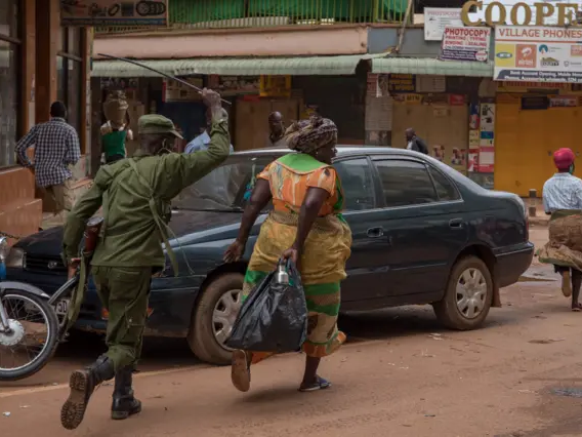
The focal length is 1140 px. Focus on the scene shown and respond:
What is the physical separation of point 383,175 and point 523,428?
3307 mm

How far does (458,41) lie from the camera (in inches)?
1012

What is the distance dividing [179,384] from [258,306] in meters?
1.23

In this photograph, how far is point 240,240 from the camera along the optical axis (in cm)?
686

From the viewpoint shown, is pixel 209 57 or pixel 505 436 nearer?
pixel 505 436

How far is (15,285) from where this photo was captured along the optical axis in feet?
24.1

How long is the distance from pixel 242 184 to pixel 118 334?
113 inches

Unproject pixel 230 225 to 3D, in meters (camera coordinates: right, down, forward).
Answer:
(-0.44, 0.05, 8.19)

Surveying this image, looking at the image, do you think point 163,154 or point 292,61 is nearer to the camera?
point 163,154

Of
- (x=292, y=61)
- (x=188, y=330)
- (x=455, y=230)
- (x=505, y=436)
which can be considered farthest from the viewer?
(x=292, y=61)

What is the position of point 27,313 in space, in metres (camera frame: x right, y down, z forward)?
(-1.70, 0.61, 7.37)

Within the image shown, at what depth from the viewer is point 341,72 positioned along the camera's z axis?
81.0ft

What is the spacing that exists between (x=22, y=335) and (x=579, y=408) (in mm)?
3510

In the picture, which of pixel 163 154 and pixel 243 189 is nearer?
pixel 163 154

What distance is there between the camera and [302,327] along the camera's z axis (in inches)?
257

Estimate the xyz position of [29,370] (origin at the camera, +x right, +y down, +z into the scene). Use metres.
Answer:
(-1.66, 0.96, 7.25)

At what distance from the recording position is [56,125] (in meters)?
13.7

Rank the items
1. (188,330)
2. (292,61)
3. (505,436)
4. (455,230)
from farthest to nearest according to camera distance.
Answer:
(292,61) > (455,230) > (188,330) > (505,436)

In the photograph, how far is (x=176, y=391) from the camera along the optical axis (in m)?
7.25

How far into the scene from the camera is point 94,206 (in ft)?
20.6

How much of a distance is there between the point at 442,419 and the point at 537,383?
1352 mm

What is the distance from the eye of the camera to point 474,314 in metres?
9.80

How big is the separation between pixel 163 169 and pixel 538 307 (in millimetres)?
6231
